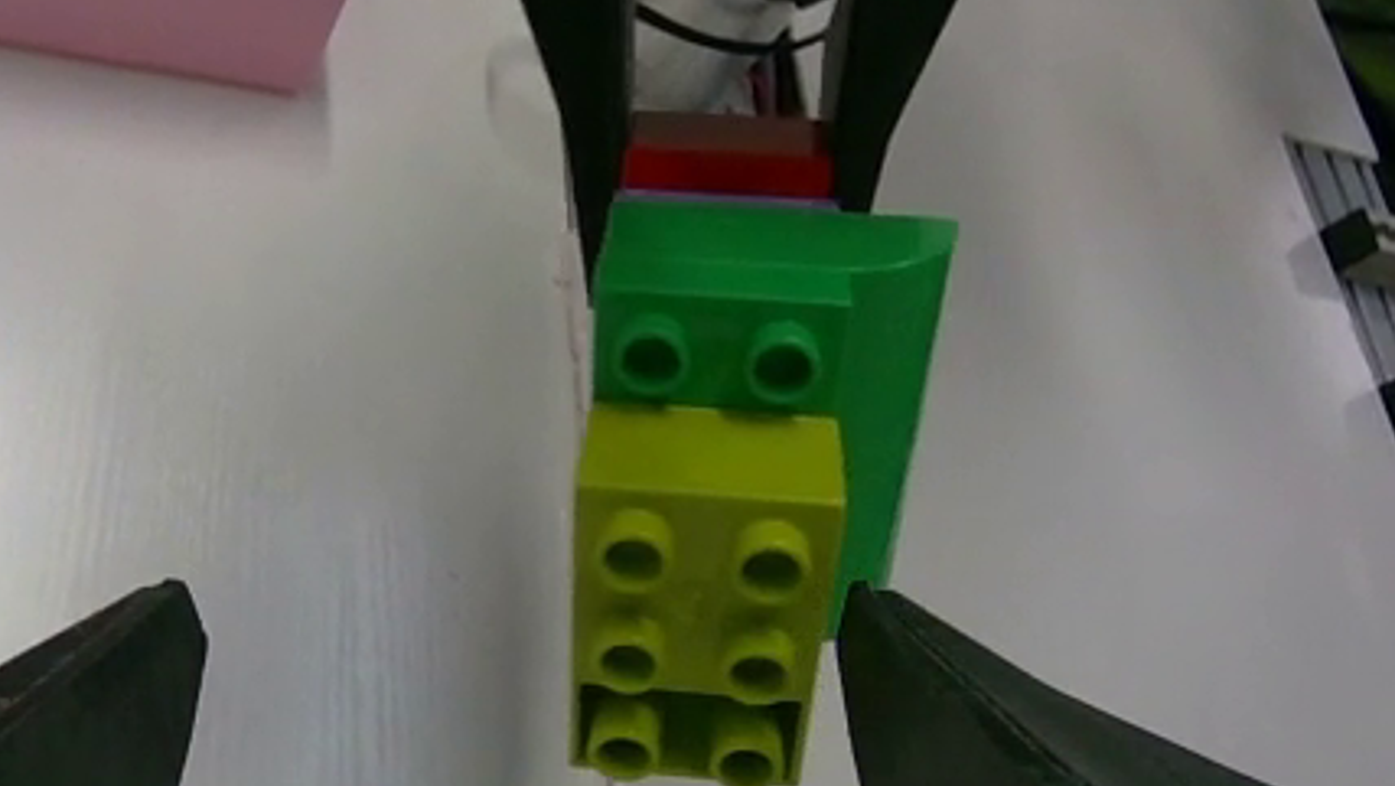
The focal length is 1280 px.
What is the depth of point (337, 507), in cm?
41.0
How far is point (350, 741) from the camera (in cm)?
38.1
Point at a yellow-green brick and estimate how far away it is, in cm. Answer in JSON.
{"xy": [708, 510], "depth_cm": 14.9}
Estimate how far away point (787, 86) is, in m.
0.556
